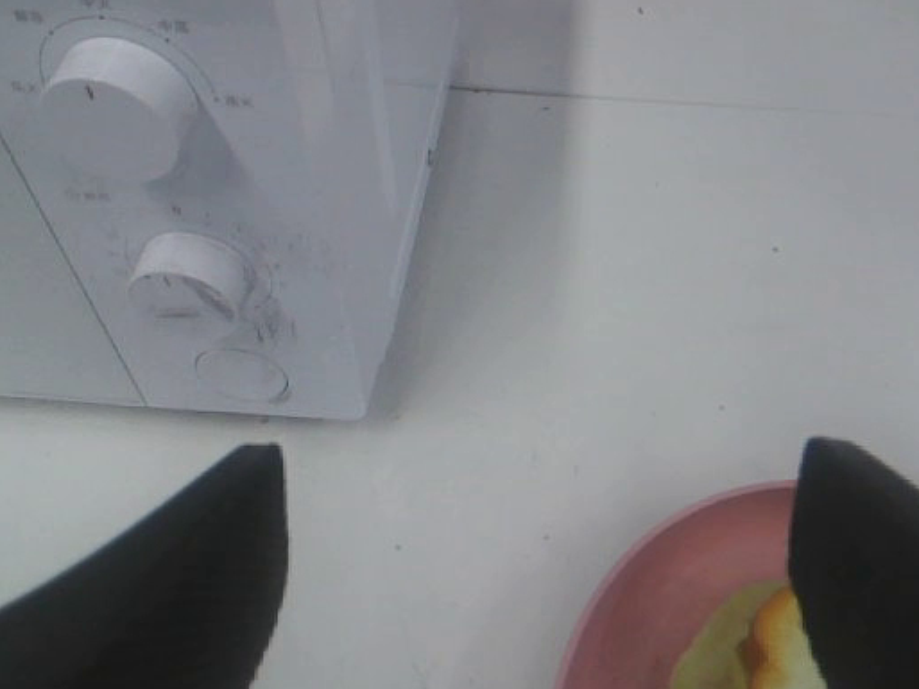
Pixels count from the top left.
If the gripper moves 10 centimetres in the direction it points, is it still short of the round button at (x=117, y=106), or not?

Yep

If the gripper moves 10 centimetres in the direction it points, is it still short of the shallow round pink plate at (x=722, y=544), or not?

Yep

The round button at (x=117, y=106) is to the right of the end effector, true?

Nope

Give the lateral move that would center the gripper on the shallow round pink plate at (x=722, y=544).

From here, 74 millimetres right.

